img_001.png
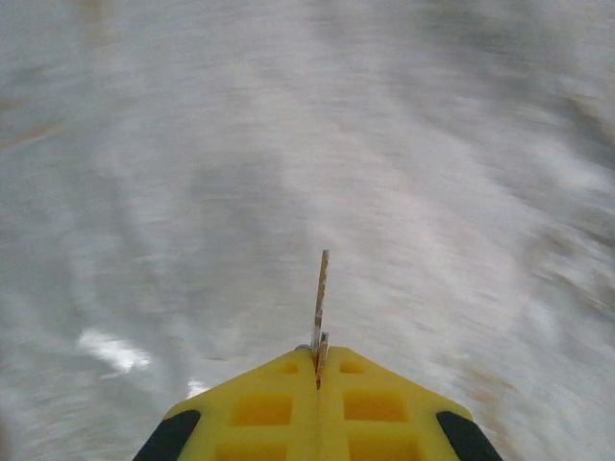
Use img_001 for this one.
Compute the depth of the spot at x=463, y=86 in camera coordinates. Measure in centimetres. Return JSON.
{"result_cm": 14.1}
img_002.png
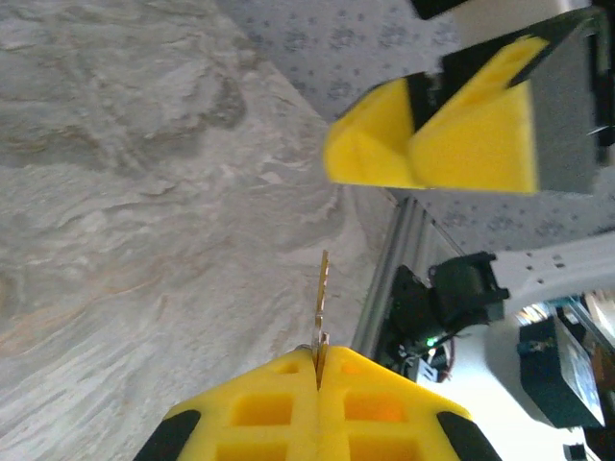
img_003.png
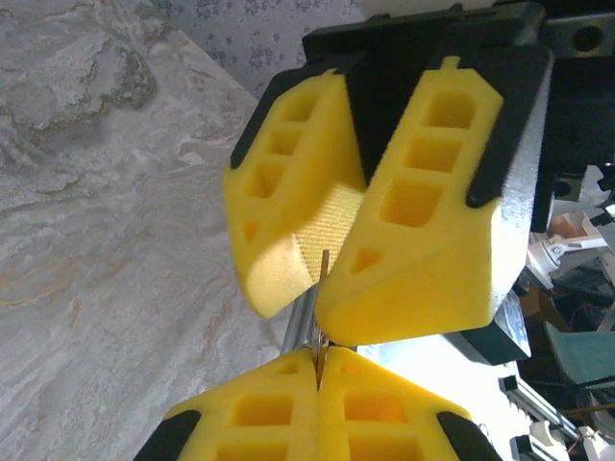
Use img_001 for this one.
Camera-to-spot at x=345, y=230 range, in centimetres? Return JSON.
{"result_cm": 13.9}
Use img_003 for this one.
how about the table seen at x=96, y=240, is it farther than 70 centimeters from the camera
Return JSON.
{"result": false}
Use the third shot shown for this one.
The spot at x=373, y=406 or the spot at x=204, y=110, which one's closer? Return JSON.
{"result": "spot at x=373, y=406"}
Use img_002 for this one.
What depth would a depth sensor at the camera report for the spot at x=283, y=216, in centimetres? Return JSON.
{"result_cm": 48.0}
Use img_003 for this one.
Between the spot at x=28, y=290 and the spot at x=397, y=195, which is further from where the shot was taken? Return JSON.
{"result": "spot at x=28, y=290"}
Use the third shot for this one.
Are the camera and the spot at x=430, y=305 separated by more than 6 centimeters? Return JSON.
{"result": true}
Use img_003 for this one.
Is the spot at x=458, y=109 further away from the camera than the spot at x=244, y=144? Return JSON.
{"result": false}
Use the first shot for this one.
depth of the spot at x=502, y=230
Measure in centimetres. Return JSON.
{"result_cm": 15.1}
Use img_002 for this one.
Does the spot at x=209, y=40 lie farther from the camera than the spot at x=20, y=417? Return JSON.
{"result": true}
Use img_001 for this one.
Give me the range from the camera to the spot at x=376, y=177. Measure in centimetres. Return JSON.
{"result_cm": 13.9}
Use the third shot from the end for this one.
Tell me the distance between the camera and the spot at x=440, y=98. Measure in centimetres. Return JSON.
{"result_cm": 14.0}
